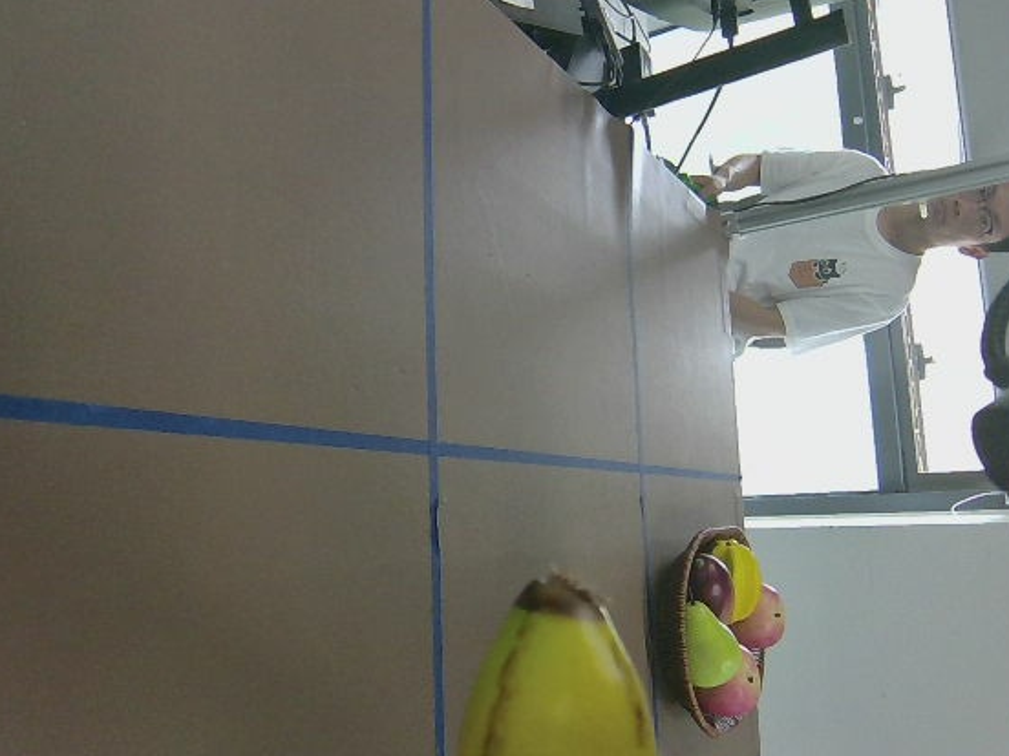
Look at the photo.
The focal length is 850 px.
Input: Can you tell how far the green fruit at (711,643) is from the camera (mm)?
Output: 881 millimeters
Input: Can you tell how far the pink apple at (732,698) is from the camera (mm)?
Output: 923 millimeters
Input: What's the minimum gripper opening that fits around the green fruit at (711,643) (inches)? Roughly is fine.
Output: 2 inches
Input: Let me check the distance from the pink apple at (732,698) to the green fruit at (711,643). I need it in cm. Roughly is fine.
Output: 9 centimeters
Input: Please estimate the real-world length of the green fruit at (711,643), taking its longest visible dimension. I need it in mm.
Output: 75 millimeters
